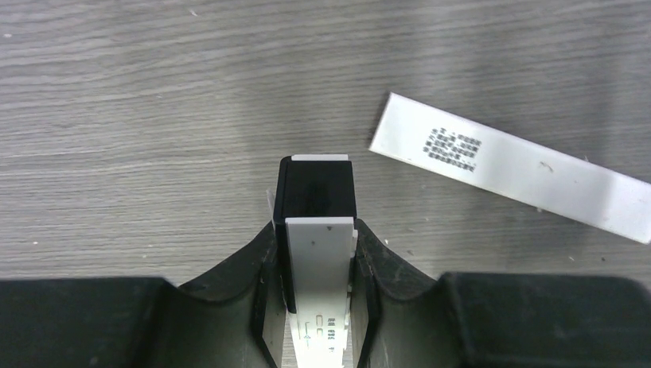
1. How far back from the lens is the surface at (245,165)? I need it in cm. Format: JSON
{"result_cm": 17.7}
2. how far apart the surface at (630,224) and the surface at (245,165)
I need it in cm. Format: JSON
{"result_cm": 19.8}
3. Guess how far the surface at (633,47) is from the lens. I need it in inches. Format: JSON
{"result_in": 5.7}
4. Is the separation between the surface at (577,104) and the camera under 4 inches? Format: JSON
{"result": false}
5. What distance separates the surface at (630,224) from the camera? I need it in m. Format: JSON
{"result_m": 0.173}
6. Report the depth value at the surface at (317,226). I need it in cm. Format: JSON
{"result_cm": 10.1}
